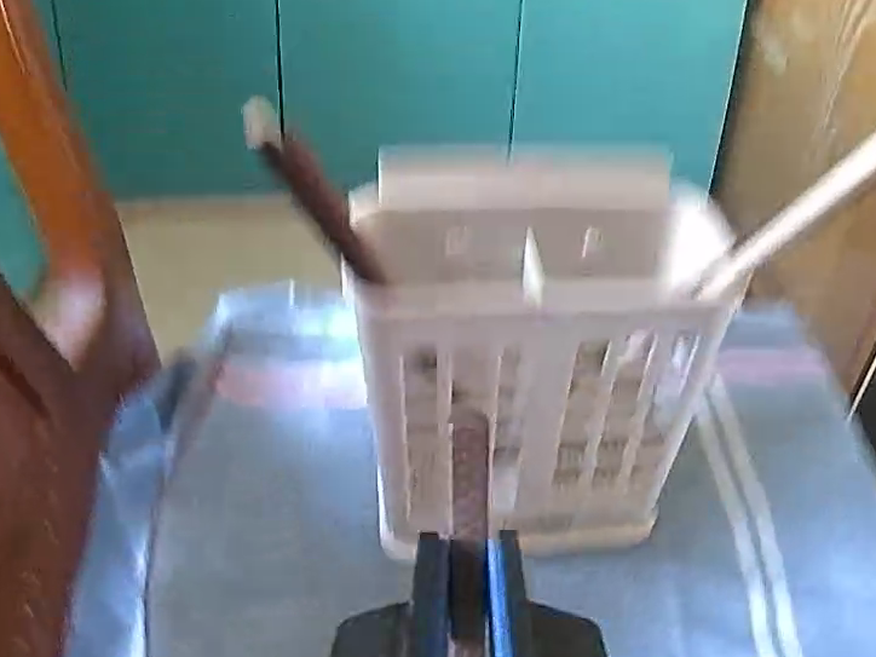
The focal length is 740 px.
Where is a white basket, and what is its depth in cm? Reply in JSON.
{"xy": [539, 304], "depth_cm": 27.0}
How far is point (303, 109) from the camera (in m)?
1.329
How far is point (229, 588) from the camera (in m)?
0.330
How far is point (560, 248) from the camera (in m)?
0.338
